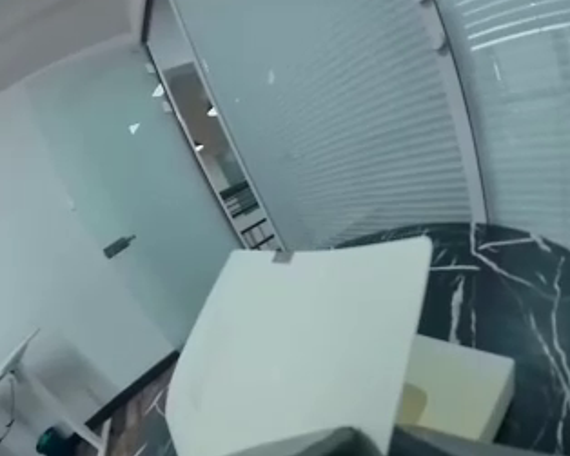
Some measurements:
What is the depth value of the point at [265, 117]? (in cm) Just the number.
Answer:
105.1
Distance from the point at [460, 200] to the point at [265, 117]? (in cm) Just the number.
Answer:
76.7
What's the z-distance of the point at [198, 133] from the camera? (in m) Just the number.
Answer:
2.271
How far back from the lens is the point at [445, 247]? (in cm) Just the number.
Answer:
46.9
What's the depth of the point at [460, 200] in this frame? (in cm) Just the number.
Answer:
53.6
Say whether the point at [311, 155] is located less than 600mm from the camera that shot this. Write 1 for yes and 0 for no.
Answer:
0
